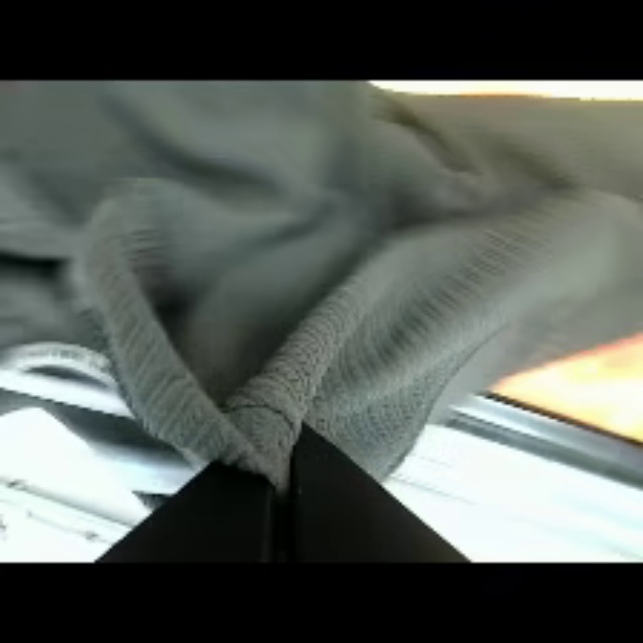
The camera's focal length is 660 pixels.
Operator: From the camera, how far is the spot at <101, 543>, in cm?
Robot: ~43 cm
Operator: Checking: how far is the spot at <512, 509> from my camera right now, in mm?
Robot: ~378 mm
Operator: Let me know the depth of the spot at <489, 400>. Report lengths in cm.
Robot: ~36 cm
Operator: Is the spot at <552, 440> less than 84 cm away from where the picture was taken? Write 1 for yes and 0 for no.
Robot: 1
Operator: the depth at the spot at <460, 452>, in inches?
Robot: ~15 in
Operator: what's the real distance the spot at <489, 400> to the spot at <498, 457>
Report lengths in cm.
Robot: ~4 cm
